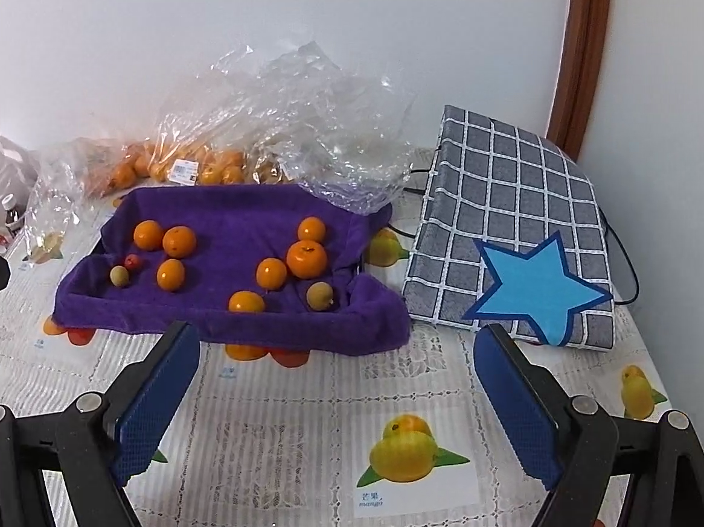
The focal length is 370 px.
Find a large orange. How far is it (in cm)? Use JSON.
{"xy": [307, 261], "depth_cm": 37.9}
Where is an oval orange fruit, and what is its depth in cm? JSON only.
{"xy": [147, 234], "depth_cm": 42.2}
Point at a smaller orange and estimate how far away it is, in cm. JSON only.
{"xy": [170, 275], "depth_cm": 37.1}
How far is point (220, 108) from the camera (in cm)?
54.3
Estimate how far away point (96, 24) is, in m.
0.478
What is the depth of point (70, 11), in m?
0.453
